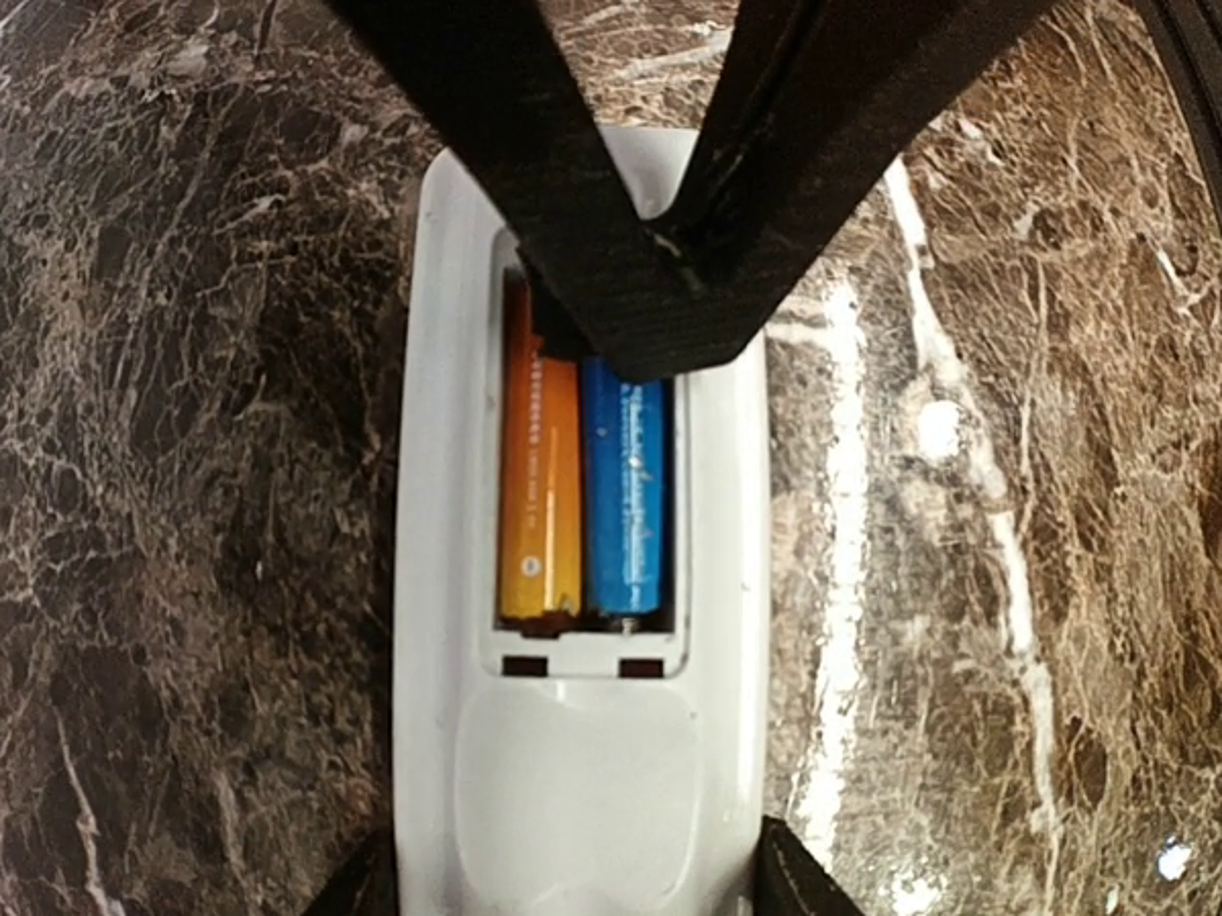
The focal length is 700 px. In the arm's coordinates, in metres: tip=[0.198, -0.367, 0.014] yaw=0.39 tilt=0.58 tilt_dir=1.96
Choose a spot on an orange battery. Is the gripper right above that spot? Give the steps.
Orange battery: at (543, 411)
Going straight down, the gripper lands at: (577, 861)
Gap right in the picture ≈ -0.004 m
Gap up in the picture ≈ 0.061 m
Picture right, in the arm's axes = (cos(yaw), sin(yaw)) = (cos(0.39), sin(0.39)) = (0.925, 0.380)
Picture up, in the arm's axes = (-sin(yaw), cos(yaw)) = (-0.380, 0.925)
Move = gap right × picture right + gap up × picture up = -0.004 × (0.925, 0.380) + 0.061 × (-0.380, 0.925) = (-0.027, 0.055) m
Target = tip + move = (0.198, -0.367) + (-0.027, 0.055) = (0.171, -0.312) m
Length of the move = √((-0.027)² + 0.055²) = 0.061 m
Lined up (within 0.02 m)? 0.061 ≥ 0.02, so no
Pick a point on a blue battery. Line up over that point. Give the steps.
Blue battery: at (625, 417)
Going straight down, the gripper lands at: (577, 861)
Gap right in the picture ≈ 0.006 m
Gap up in the picture ≈ 0.060 m
Picture right, in the arm's axes = (cos(yaw), sin(yaw)) = (cos(0.39), sin(0.39)) = (0.925, 0.380)
Picture up, in the arm's axes = (-sin(yaw), cos(yaw)) = (-0.380, 0.925)
Move = gap right × picture right + gap up × picture up = 0.006 × (0.925, 0.380) + 0.060 × (-0.380, 0.925) = (-0.017, 0.058) m
Target = tip + move = (0.198, -0.367) + (-0.017, 0.058) = (0.181, -0.309) m
Length of the move = √((-0.017)² + 0.058²) = 0.060 m
Lined up to begin with (within 0.02 m)? 0.060 ≥ 0.02, so no
